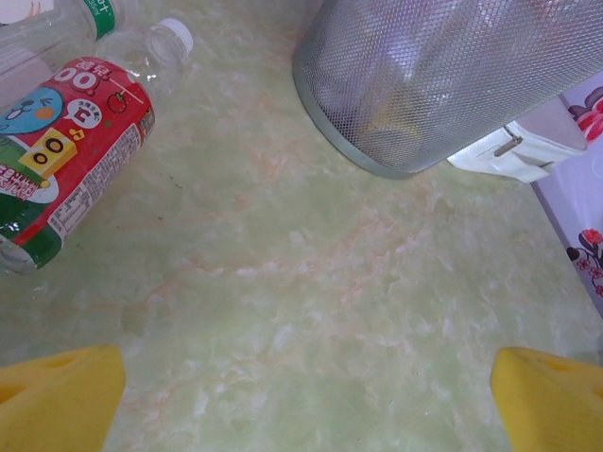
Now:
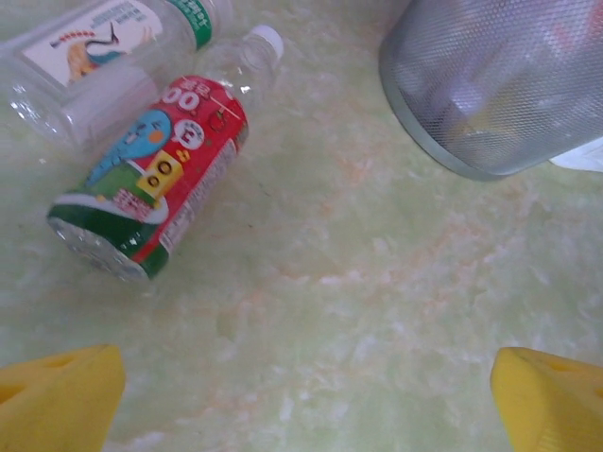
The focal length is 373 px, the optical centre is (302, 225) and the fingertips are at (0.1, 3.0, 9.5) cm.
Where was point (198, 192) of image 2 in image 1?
[95, 174]
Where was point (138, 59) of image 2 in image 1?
[24, 34]
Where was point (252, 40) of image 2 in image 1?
[160, 31]
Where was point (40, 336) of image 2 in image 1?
out of view
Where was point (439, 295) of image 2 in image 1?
[355, 284]
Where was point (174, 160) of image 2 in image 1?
[66, 138]
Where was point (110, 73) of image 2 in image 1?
out of view
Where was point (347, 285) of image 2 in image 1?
[264, 276]
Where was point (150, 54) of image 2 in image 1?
[39, 31]
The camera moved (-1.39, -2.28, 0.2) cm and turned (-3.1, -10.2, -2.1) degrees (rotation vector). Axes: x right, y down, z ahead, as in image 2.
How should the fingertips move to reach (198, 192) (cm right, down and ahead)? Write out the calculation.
In image 1: (95, 174)
Lens distortion: small
Corrected for the turn = (95, 174) rotated by (3.1, 10.2, 2.1) degrees = (176, 152)
Parallax in y = 152 - 192 = -40 px
Pixels from centre = 152 - 225 = -73 px
Depth = (focal length × move down - pixels from centre × move ahead) / parallax = (373 × (-2.28) - (-73) × 0.2) / (-40) = (-850.44 - (-14.6)) / (-40) = -835.84 / (-40) = 20.9 cm
Right of the camera = (x - centre x) × depth / focal length = (198 - 302) × 20.9 / 373 = -5.8 cm
Down from the camera = (y - centre y) × depth / focal length = (192 - 225) × 20.9 / 373 = -1.8 cm
From the fingertips = (right, down, depth) - fingertips = (-5.8, -1.8, 20.9) - (0.1, 3.0, 9.5) = (-5.9, -4.8, 11.4) cm
Would the fingertips close on that exact spot? no
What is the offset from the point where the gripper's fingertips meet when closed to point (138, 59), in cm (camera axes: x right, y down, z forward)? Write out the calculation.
In image 1: (24, 34)
Lens distortion: small
Corrected for the turn = (24, 34) rotated by (3.1, 10.2, 2.1) degrees = (117, 21)
Parallax in y = 21 - 59 = -38 px
Pixels from centre = 21 - 225 = -204 px
Depth = (focal length × move down - pixels from centre × move ahead) / parallax = (373 × (-2.28) - (-204) × 0.2) / (-38) = (-850.44 - (-40.8)) / (-38) = -809.64 / (-38) = 21.3 cm
Right of the camera ≈ -9.5 cm
Down from the camera ≈ -9.6 cm
From the fingertips = (right, down, depth) - fingertips = (-9.5, -9.6, 21.3) - (0.1, 3.0, 9.5) = (-9.6, -12.6, 11.8) cm
Would the fingertips close on that exact spot? no
